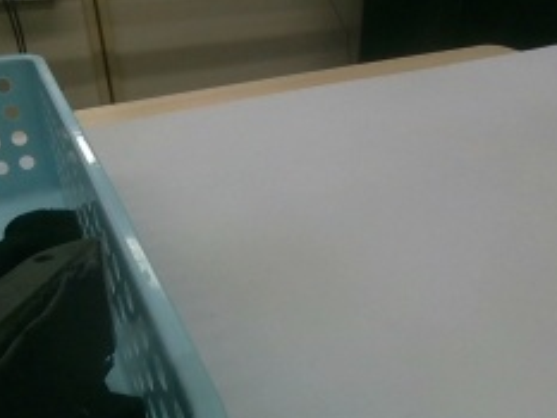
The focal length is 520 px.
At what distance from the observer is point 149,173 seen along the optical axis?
360 mm

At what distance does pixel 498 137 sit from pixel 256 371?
302 mm

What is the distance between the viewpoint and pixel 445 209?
0.32 m

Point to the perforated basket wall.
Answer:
[135,333]

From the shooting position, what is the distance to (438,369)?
214mm

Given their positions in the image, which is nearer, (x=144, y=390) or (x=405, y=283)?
(x=144, y=390)

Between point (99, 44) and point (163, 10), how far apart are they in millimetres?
212

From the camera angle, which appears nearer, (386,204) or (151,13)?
(386,204)

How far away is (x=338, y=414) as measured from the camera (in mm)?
195

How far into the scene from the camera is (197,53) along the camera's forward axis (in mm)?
1645

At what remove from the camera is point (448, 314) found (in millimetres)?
242

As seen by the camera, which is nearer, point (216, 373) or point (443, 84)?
point (216, 373)

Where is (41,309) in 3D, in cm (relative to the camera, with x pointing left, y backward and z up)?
(3.4, -7.6, -1.5)

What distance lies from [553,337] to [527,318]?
1.4 cm

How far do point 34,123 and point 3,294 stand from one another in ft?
0.87

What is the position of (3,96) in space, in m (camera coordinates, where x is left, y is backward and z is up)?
(0.155, -0.299, 0.063)

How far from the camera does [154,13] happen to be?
1.52 m

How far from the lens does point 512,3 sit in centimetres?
146.9
